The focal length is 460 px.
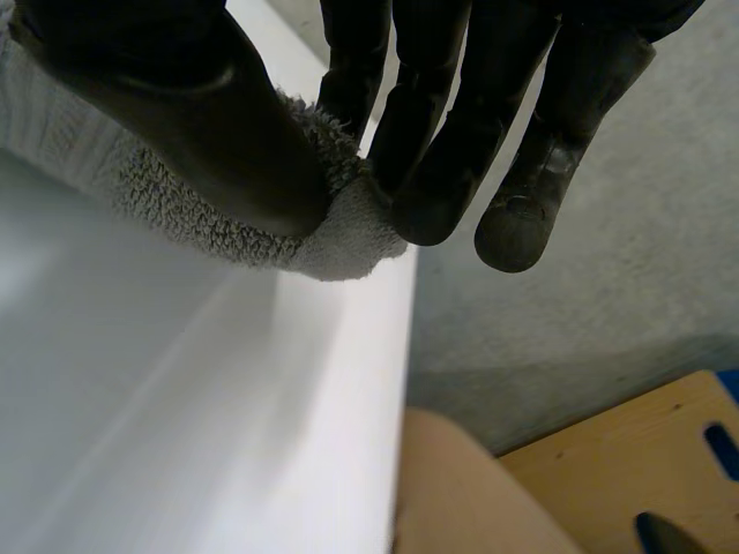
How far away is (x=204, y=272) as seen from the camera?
21.4 cm

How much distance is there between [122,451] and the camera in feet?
0.498

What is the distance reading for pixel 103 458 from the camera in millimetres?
146
